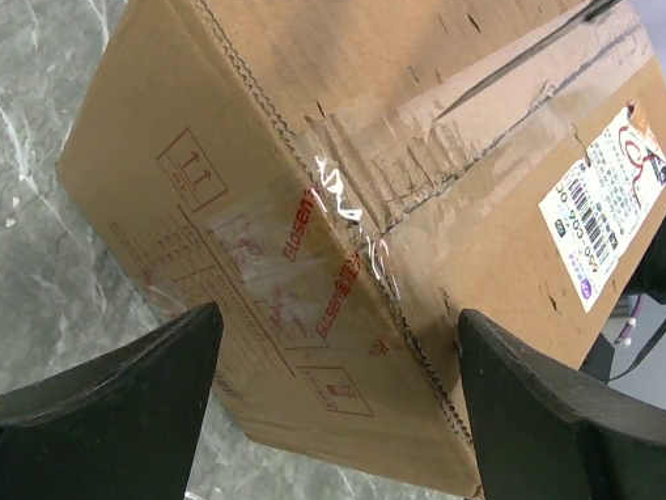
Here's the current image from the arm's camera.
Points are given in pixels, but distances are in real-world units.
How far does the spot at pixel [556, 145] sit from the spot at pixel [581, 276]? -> 53 millimetres
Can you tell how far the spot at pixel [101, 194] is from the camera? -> 229 millimetres
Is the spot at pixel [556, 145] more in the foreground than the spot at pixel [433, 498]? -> yep
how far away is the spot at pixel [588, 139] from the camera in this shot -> 219 millimetres
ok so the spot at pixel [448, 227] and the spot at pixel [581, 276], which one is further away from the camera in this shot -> the spot at pixel [581, 276]
